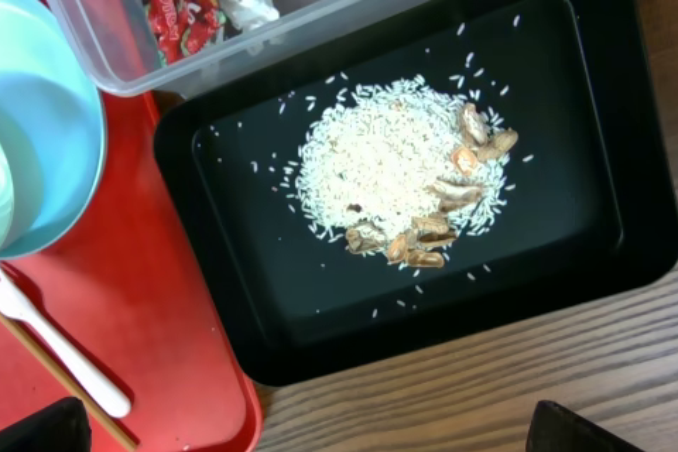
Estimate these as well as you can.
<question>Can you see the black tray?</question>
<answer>yep</answer>
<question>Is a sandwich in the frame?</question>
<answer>nope</answer>
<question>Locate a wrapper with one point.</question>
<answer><187, 21></answer>
